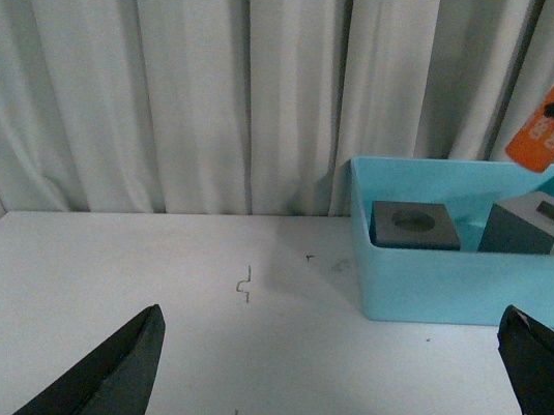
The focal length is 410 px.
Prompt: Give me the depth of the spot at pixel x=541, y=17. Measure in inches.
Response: 20.2 inches

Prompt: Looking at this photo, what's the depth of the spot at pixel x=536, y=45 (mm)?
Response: 523 millimeters

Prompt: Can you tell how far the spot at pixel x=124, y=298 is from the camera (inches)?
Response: 19.3 inches

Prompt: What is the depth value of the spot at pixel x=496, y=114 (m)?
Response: 0.580 meters

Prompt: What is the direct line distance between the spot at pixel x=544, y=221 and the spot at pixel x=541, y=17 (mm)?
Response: 256 millimeters

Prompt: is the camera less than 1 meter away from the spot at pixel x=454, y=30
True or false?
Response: true

